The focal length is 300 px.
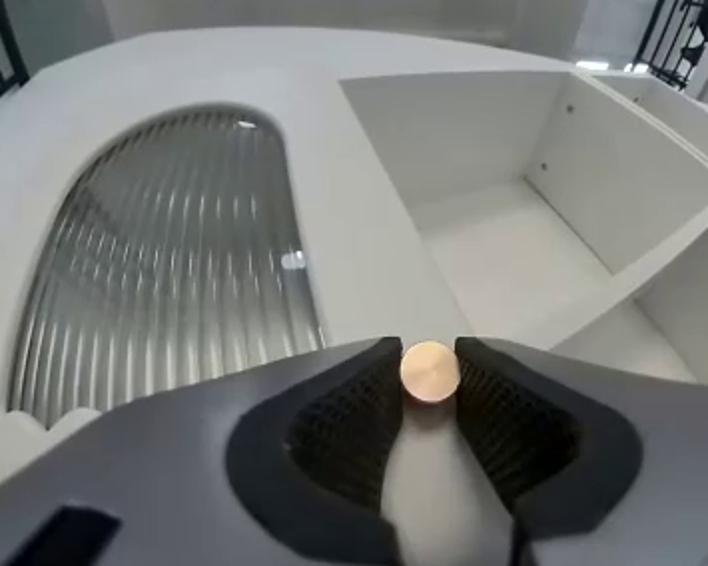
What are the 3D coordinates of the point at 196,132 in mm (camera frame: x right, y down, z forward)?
(-131, -110, 215)

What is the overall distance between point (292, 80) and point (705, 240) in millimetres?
528

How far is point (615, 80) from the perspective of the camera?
1.062 feet

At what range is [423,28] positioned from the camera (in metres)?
3.320

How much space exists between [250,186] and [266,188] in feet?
0.035

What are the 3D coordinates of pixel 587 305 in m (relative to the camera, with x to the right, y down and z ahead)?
(0.123, 0.020, 0.136)

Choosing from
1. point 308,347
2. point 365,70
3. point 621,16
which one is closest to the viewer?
point 308,347

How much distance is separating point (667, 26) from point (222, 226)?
4924mm

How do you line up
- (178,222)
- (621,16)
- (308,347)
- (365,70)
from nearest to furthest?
(308,347)
(178,222)
(365,70)
(621,16)

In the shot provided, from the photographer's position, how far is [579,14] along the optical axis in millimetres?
2509

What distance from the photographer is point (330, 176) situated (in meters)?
0.176

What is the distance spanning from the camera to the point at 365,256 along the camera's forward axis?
0.477 ft

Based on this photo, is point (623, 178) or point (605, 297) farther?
point (623, 178)

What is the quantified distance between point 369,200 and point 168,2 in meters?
4.427

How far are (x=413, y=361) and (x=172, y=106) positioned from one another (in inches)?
11.54

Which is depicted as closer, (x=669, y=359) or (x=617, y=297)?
(x=617, y=297)

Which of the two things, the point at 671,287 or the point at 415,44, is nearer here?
the point at 671,287

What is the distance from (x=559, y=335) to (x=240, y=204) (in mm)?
189

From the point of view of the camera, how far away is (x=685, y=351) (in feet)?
0.974

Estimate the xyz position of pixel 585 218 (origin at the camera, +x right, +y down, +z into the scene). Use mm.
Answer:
(390, -90, 409)

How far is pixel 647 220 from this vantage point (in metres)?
0.295

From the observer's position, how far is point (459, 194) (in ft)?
1.629

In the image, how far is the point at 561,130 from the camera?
1.250ft
